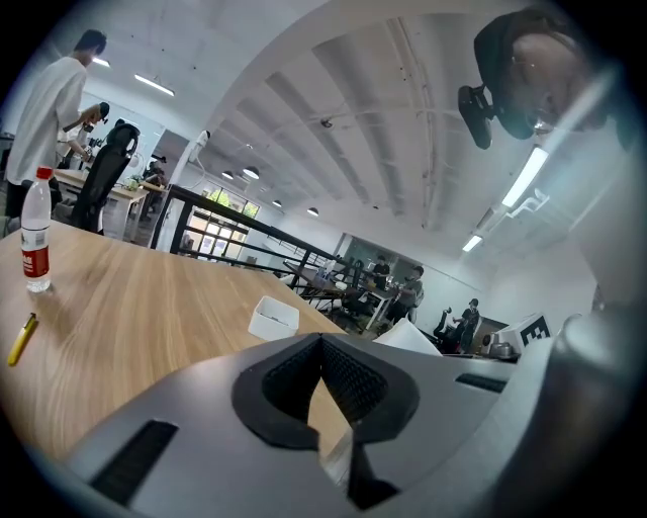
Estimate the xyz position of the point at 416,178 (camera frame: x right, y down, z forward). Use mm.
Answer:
(2284, -1930, 3028)

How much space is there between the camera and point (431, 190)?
9.208 feet

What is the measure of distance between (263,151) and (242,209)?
251.1 cm

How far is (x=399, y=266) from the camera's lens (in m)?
4.68

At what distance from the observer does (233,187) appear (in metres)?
5.37

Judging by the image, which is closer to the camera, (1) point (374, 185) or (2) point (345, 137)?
(2) point (345, 137)

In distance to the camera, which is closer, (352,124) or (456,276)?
(352,124)

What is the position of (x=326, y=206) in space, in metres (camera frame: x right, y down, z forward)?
(0.238, -2.062, 5.768)

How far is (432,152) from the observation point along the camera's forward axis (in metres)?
1.87

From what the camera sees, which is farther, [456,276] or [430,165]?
[456,276]

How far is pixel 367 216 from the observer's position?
5238mm

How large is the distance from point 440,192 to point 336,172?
3013 millimetres

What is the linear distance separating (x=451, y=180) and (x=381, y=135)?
1.71 metres

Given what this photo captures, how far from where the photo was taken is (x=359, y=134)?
8.764 feet

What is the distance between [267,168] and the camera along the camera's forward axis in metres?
5.11

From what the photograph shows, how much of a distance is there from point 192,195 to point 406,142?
336.2 cm

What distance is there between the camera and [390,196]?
4156 millimetres

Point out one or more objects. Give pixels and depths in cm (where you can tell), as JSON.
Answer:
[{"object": "yellow pen", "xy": [20, 339]}, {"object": "red label", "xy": [35, 263]}, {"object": "tissue block", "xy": [409, 338], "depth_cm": 16.4}]
